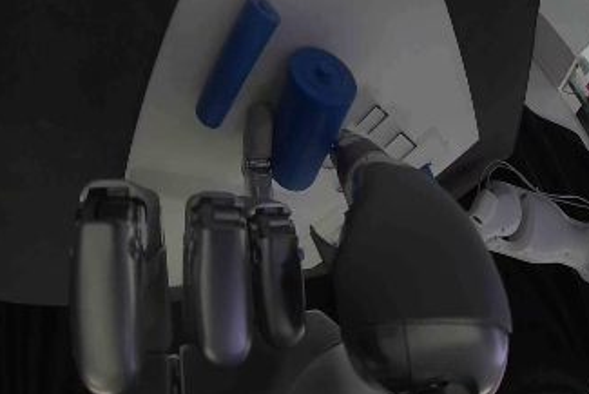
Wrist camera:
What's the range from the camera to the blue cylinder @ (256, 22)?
About 8.0 centimeters from the camera.
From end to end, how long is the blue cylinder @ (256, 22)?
Estimated 5.0 centimeters.
